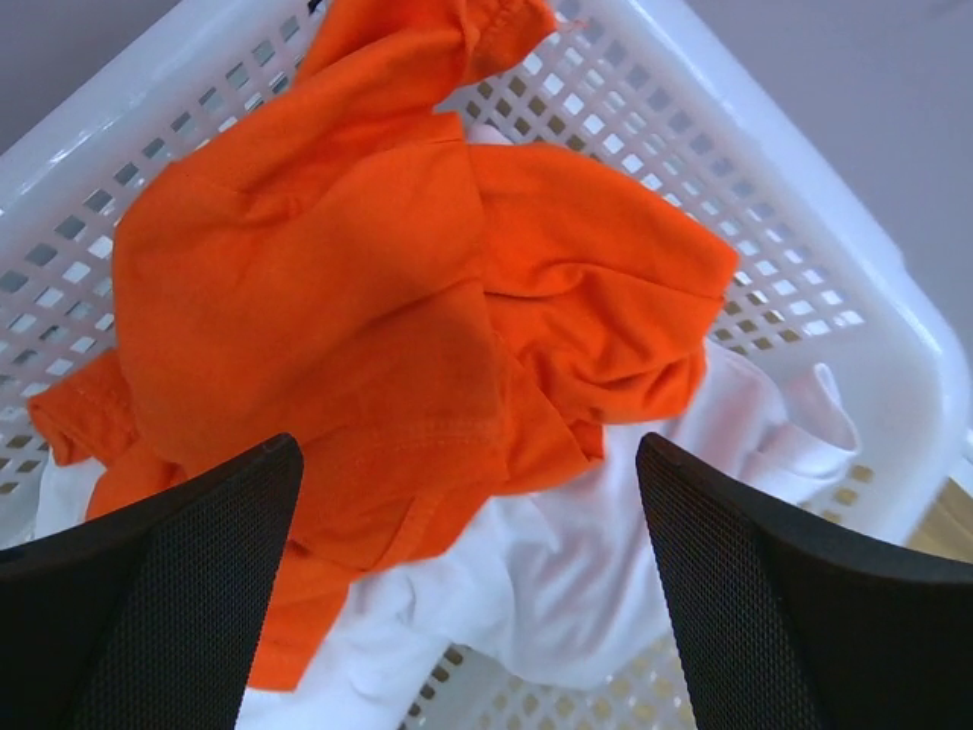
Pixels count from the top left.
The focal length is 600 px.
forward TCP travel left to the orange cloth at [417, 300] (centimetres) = 5.7
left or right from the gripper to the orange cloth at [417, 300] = left
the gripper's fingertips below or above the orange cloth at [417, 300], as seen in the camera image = below
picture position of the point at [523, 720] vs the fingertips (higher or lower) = lower
